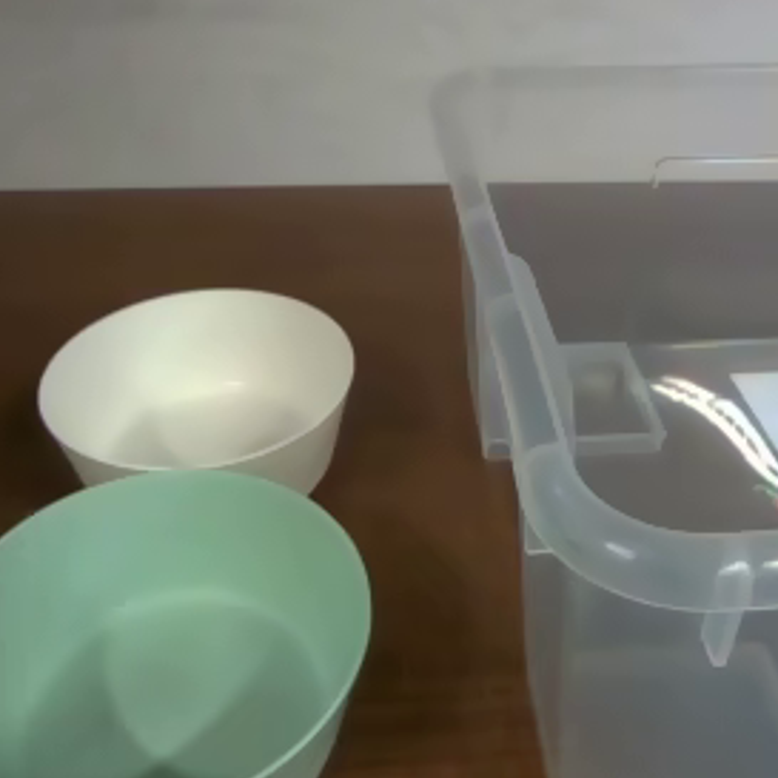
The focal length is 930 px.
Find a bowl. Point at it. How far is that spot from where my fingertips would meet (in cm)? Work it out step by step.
Where the fingertips would meet: pixel (393, 629), depth ≈ 9.5 cm
Bowl: pixel (200, 383), depth ≈ 40.4 cm
Forward = object depth - fingertip depth = 40.4 - 9.5 = 30.9 cm
Right of the fingertips ≈ -8.7 cm
Down from the fingertips ≈ 0.2 cm
Distance = sqrt(forward^2 + right^2 + down^2) = sqrt(30.9^2 + (-8.7)^2 + 0.2^2) = 32.1 cm
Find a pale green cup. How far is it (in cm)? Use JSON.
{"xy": [155, 622], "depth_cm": 30.4}
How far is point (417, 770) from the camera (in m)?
0.263
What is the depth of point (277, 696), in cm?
27.9
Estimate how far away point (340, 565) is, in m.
0.277
